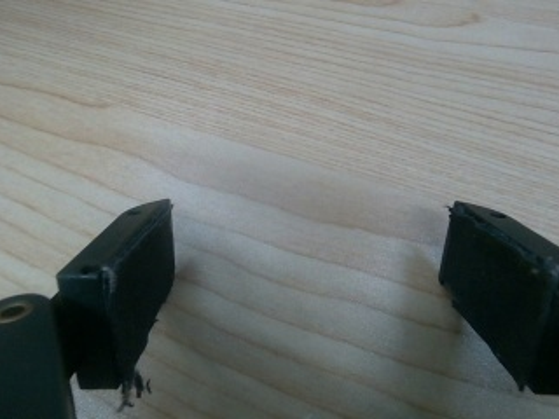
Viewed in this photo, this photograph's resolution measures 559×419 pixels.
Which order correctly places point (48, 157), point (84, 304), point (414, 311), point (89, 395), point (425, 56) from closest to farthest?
1. point (84, 304)
2. point (89, 395)
3. point (414, 311)
4. point (48, 157)
5. point (425, 56)

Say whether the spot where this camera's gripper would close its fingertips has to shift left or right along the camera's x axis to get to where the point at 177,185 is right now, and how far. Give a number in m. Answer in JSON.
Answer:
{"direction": "left", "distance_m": 0.039}

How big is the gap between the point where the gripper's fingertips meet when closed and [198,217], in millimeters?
32

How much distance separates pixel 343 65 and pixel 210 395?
0.406 ft

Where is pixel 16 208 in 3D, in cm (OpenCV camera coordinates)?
(-8.4, 0.0, 11.8)

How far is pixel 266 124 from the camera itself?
5.29 inches

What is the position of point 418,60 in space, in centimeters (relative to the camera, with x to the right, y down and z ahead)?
(5.5, -5.9, 15.0)

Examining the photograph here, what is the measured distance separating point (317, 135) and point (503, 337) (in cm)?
8.3

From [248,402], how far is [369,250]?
0.174 ft

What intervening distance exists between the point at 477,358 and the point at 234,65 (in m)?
0.127

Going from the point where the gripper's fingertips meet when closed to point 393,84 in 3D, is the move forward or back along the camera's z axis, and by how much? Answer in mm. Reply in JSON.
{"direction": "forward", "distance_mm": 31}

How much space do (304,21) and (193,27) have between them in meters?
0.047

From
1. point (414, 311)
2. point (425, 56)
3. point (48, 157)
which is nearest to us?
point (414, 311)

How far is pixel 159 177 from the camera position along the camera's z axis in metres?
0.124

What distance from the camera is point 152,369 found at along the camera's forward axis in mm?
96

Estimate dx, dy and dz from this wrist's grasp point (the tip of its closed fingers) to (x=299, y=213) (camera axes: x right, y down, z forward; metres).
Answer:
(0.000, -0.007, 0.006)

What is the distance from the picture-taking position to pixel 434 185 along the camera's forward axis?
0.124 metres

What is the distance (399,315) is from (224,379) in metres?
0.050

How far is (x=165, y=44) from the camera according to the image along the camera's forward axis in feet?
0.502

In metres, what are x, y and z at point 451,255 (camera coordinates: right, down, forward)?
(0.040, 0.011, 0.089)

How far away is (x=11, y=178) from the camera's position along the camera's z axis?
4.83 inches

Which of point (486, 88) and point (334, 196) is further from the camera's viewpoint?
point (486, 88)

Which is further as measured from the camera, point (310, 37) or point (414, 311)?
point (310, 37)

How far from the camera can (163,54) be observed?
15.0 centimetres

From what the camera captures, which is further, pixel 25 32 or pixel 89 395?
pixel 25 32

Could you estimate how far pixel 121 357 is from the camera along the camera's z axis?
0.209ft

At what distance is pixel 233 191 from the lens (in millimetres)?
122
